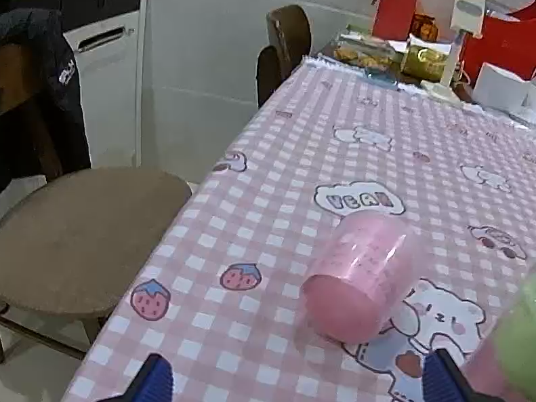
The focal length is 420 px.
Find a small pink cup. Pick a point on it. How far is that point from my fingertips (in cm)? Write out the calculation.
Where the fingertips would meet: at (294, 358), depth ~ 13.1 cm
Small pink cup: at (368, 265), depth ~ 24.3 cm
Forward = object depth - fingertip depth = 24.3 - 13.1 = 11.2 cm
Right of the fingertips ~ 4.4 cm
Down from the fingertips ~ -2.5 cm
Straight-line distance = sqrt(forward**2 + right**2 + down**2) = sqrt(11.2**2 + 4.4**2 + (-2.5)**2) = 12.3 cm
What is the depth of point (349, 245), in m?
0.26
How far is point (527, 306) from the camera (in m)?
0.14
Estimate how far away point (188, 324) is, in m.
0.25
